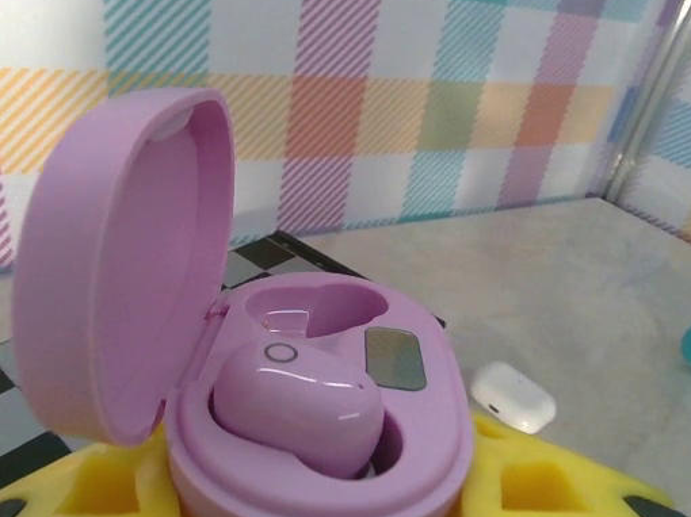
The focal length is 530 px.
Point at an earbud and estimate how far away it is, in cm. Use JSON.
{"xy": [293, 398], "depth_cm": 6.0}
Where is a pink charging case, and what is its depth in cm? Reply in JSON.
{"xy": [128, 328], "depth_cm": 7.6}
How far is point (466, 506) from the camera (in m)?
0.058
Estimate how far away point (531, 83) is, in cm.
69.4
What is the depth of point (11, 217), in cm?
46.1
